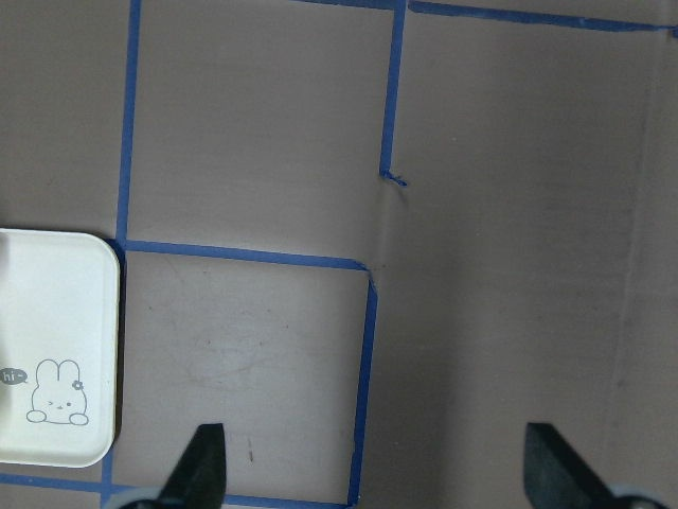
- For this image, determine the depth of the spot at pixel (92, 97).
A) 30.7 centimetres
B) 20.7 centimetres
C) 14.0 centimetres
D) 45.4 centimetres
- D
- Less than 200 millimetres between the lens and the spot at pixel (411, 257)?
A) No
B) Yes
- A
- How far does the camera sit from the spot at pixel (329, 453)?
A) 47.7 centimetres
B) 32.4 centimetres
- A
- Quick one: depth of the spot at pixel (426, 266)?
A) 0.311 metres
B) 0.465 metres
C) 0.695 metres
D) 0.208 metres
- B
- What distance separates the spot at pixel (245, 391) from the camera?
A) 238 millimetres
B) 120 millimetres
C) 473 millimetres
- C
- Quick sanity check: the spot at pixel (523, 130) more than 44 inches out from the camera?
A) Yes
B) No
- B
